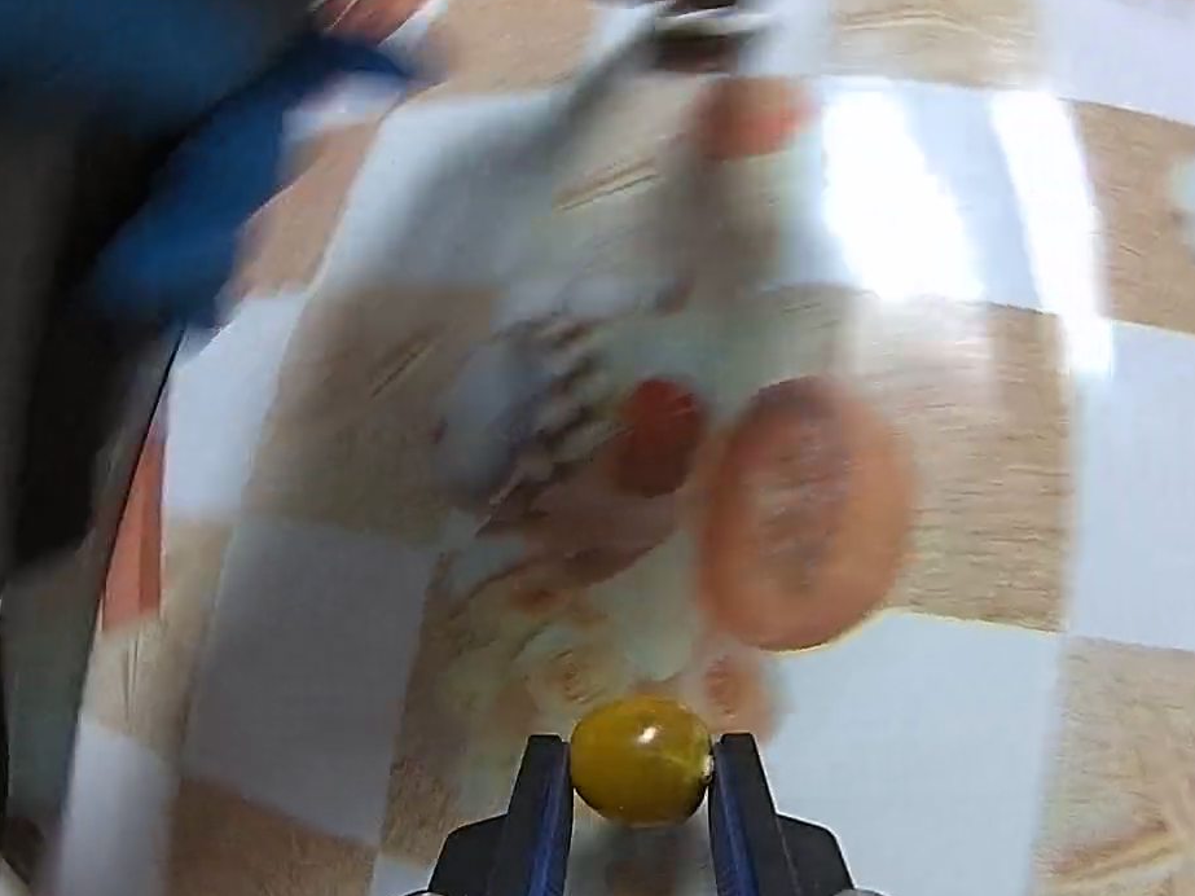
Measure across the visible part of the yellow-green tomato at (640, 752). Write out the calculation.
Physical span ≈ 2.0 cm
Endpoints: (640, 695), (640, 826)
Apparent span = 826 - 695 = 131 px
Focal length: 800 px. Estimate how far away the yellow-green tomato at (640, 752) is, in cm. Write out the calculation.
Distance = focal length · physical span / apparent span = 800 · 2.0 / 131 = 12.2 cm
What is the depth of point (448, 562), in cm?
16.8
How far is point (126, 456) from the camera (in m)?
0.20
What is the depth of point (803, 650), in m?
0.14
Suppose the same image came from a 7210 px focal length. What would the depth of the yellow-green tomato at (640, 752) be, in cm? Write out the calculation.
Distance = focal length · physical span / apparent span = 7210 · 2.0 / 131 = 110.1 cm
